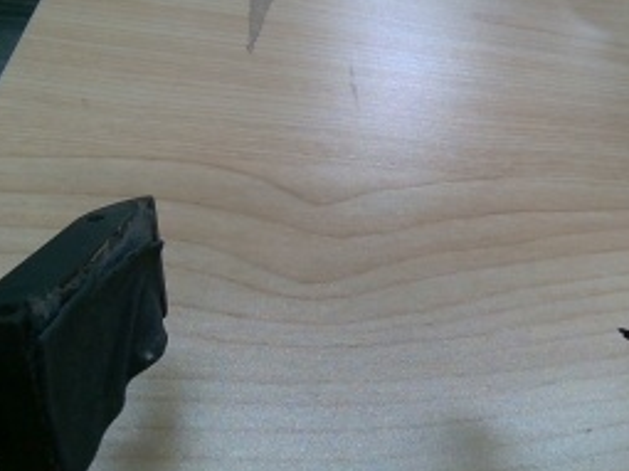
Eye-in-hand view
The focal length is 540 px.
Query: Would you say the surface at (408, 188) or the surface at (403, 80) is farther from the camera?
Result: the surface at (403, 80)
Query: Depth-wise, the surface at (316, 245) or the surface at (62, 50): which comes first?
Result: the surface at (316, 245)
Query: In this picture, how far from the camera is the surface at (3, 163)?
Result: about 13.8cm
